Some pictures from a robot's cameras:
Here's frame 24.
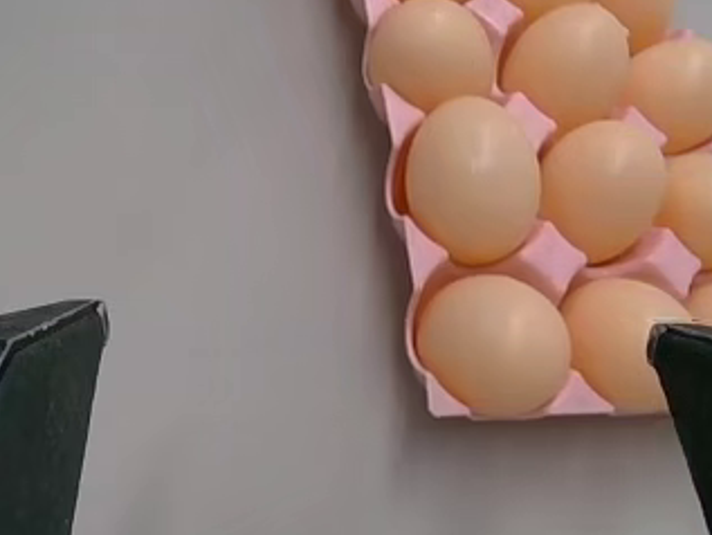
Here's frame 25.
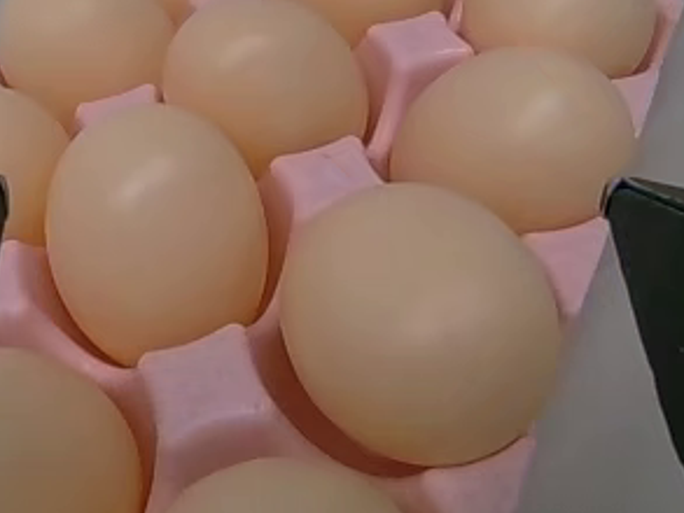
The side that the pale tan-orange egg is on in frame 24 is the right.
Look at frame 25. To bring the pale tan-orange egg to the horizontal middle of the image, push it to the right.
